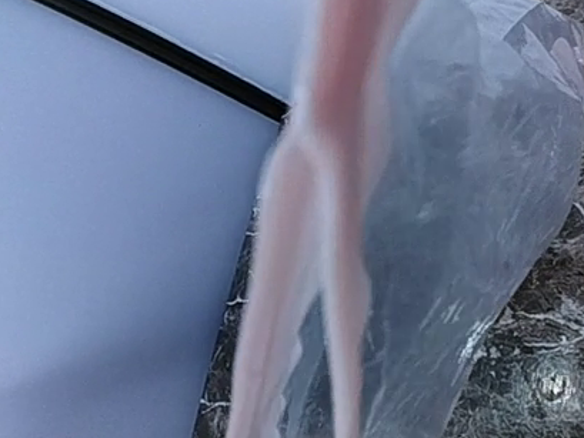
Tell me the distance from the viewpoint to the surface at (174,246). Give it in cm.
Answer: 78.8 cm
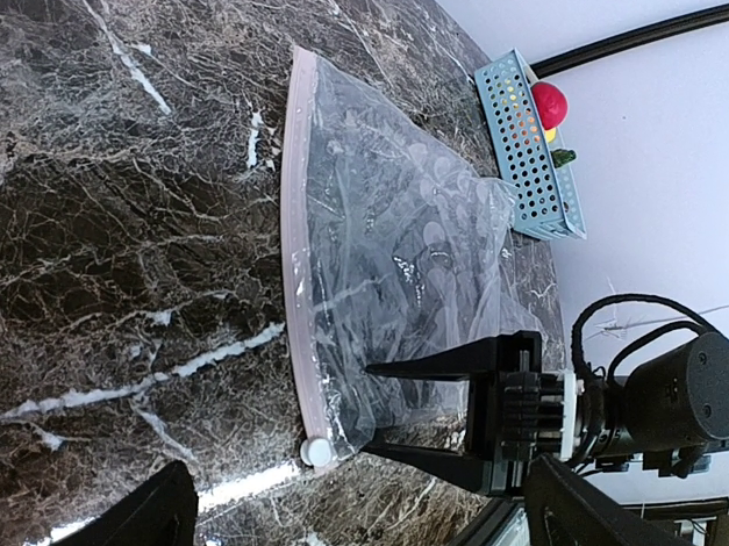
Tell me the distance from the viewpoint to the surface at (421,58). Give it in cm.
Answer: 42.6 cm
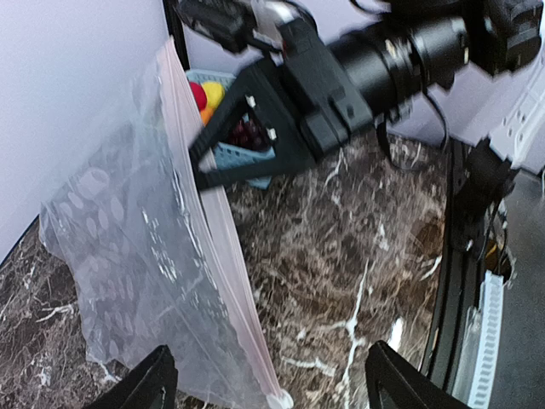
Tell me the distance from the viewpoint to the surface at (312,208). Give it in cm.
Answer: 46.3 cm
